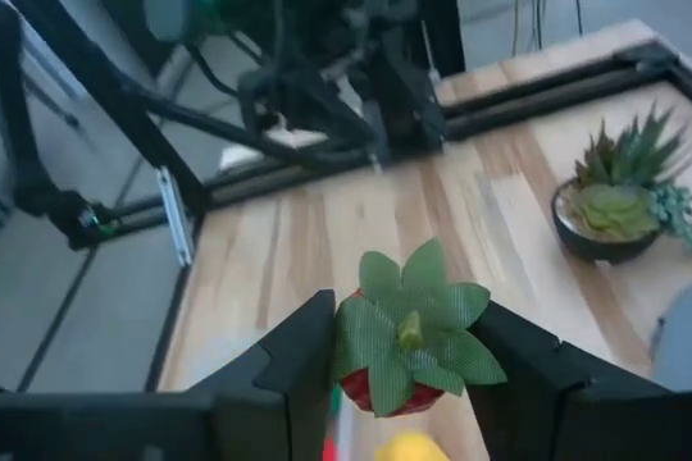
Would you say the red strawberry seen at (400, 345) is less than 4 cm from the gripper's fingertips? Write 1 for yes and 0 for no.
1
